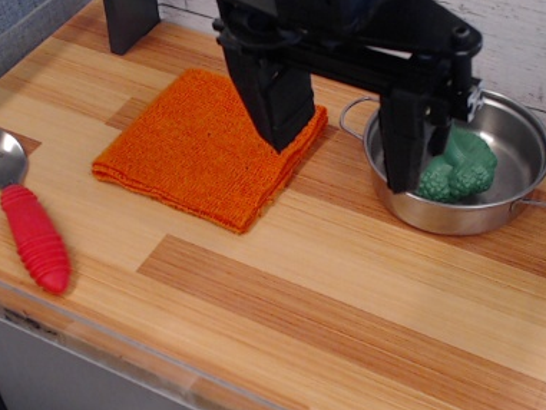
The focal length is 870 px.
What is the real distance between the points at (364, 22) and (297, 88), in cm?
6.3
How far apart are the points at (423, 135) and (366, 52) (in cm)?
3.5
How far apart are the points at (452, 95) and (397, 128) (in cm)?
2.1
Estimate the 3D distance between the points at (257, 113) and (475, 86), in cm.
8.7
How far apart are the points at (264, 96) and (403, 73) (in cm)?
5.6
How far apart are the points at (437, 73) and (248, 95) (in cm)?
7.6
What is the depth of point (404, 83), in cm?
26.8
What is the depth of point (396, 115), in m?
0.274
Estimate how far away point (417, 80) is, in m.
0.268
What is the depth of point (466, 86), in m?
0.266
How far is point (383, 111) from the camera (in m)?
0.276
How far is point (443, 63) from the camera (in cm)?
26.8
